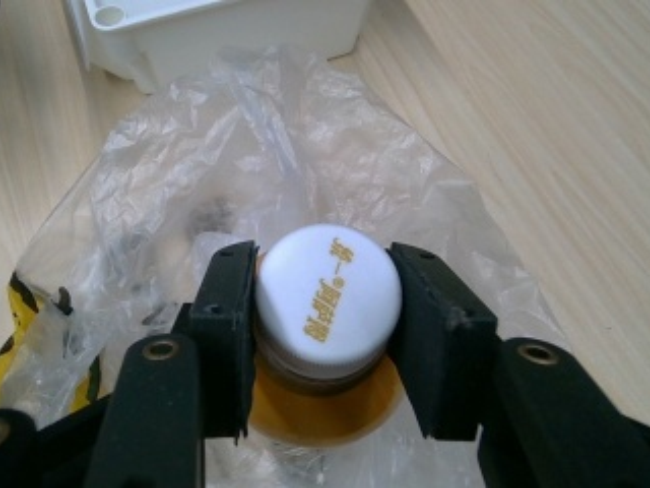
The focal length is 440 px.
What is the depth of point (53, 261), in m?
0.230
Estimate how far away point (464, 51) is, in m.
0.337
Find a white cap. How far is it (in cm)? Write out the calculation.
Pixel: (328, 289)
Opposite edges: (256, 301), (401, 301)
Size in the image = 401 - 256 = 145 px
True size ≈ 2.5 cm
Distance from the camera = focal length * true size / size in the image = 440 * 2.5 / 145 = 7.6 cm
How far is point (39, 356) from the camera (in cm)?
18.9
